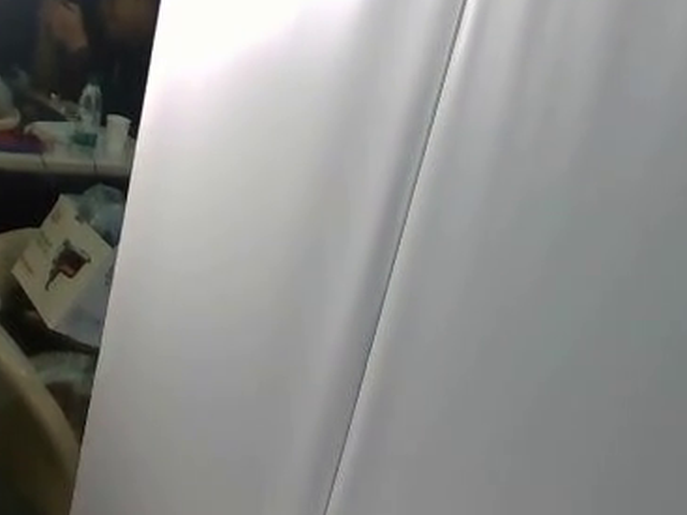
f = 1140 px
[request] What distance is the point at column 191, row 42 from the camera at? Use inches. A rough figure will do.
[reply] 44 in from the camera.
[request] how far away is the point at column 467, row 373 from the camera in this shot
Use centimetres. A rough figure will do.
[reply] Somewhere near 89 cm.
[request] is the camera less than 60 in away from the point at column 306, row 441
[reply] yes
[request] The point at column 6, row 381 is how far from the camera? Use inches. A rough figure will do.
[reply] The depth is 84 in.
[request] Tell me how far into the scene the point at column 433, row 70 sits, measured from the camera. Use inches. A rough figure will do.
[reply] I'd estimate 36 in.
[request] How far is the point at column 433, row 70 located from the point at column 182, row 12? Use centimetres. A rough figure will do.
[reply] roughly 33 cm
